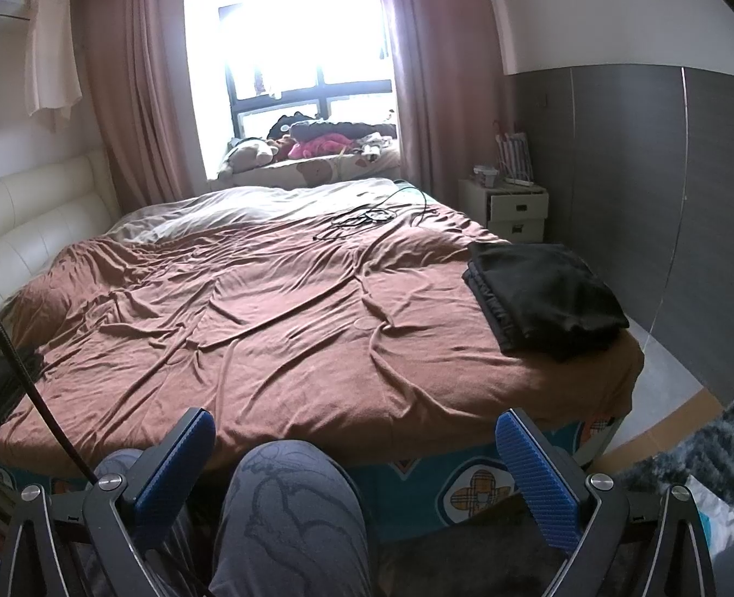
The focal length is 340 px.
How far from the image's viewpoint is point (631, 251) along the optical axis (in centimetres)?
123.8

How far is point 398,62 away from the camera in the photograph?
1335mm

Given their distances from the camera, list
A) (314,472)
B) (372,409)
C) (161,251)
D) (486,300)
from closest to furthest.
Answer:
(314,472) → (372,409) → (486,300) → (161,251)

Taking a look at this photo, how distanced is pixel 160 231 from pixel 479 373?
3.665ft

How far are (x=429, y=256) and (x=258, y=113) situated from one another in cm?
177.7

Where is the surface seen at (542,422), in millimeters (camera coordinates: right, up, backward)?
(257, -177, -440)

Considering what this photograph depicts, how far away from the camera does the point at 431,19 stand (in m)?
1.254

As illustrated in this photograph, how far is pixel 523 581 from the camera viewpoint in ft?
1.476

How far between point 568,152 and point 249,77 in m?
1.894

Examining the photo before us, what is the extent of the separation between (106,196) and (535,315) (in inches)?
70.08

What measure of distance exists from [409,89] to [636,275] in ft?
4.395

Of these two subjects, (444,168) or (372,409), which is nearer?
(372,409)

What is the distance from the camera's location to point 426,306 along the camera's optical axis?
1.957 ft

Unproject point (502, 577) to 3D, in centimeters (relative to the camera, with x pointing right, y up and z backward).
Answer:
(26.8, -52.9, -46.9)

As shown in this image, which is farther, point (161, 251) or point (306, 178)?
point (306, 178)

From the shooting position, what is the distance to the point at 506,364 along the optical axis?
1.483ft

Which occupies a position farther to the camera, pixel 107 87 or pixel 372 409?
pixel 107 87

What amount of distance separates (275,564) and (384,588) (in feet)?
1.534

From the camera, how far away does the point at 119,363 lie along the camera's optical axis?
502mm

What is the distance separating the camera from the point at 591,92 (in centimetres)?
116.4

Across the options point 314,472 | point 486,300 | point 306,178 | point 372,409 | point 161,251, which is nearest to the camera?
point 314,472

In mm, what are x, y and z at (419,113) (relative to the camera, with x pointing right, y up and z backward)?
(251, 878, -1474)

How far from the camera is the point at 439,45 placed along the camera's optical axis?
1.323m
